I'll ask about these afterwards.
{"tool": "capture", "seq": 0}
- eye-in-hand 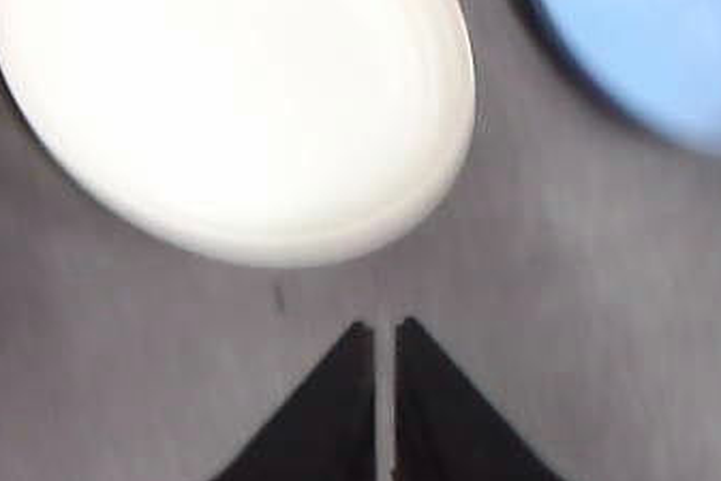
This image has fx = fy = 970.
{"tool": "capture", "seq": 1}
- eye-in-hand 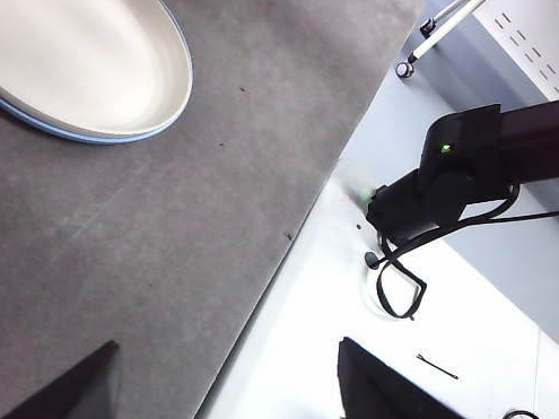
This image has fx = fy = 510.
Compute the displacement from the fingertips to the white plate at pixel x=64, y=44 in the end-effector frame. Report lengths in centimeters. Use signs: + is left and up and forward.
(14, 7, 34)
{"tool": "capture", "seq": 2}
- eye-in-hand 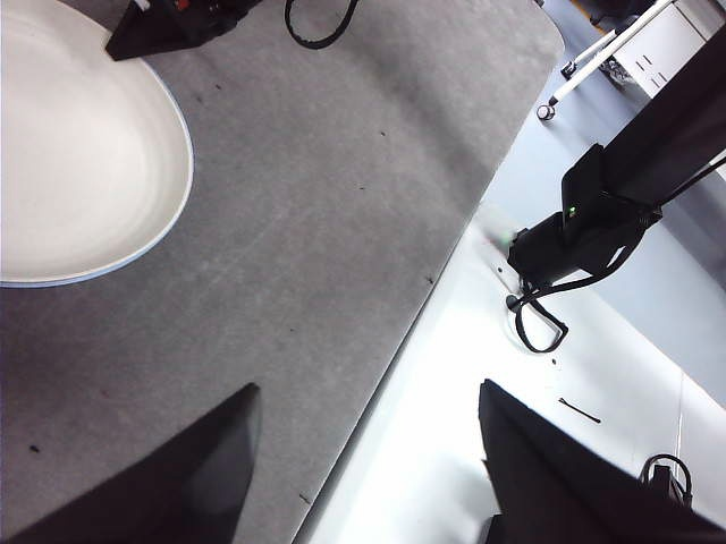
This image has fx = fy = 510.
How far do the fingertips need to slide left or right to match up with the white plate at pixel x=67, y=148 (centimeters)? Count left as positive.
19
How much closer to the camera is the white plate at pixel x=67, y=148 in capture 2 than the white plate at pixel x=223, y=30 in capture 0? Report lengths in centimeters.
8
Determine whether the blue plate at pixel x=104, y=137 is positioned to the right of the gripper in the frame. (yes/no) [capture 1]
No.
